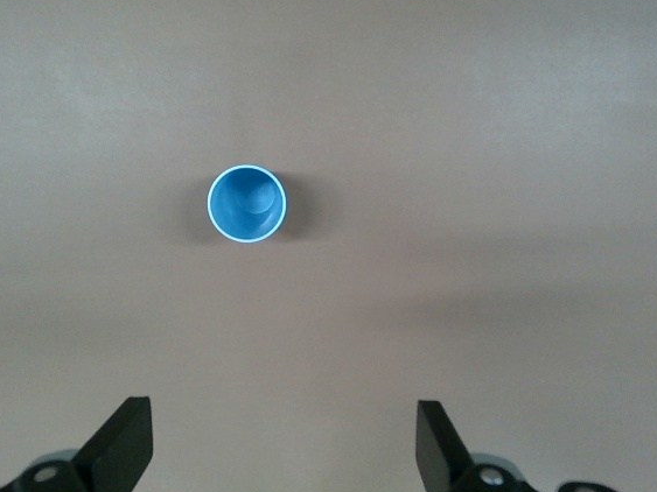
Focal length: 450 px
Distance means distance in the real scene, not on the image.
Distance from point <440, 238> to point <258, 154>?
=> 251 mm
Estimate how far from the lens point <426, 42> is.
=> 528 mm
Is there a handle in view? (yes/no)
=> No
